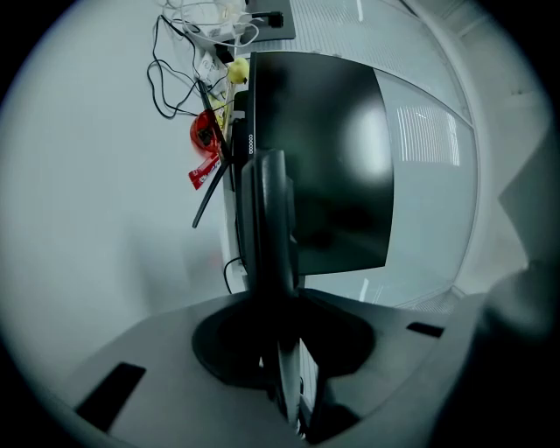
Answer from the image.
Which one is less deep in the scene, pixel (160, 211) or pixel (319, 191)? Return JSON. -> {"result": "pixel (160, 211)"}
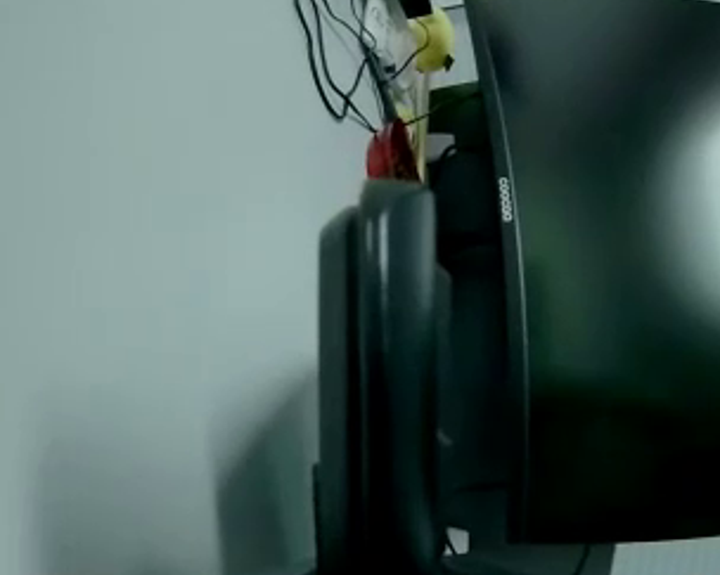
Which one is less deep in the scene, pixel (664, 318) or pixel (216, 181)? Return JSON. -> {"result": "pixel (216, 181)"}
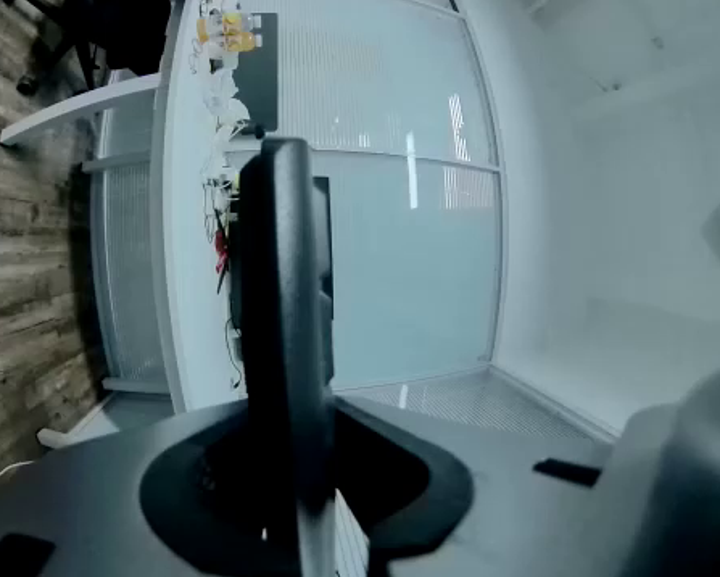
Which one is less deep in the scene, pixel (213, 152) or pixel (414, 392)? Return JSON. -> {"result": "pixel (213, 152)"}
